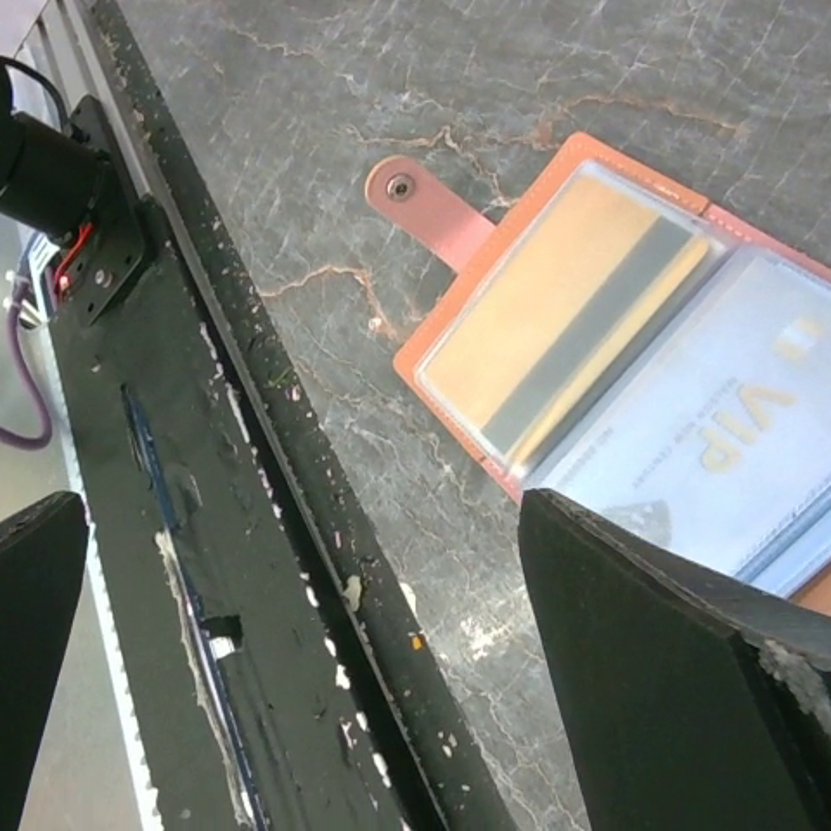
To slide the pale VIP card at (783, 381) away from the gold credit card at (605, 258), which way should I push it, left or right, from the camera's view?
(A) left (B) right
(B)

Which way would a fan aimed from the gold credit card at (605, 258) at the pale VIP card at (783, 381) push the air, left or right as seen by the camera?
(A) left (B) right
(B)

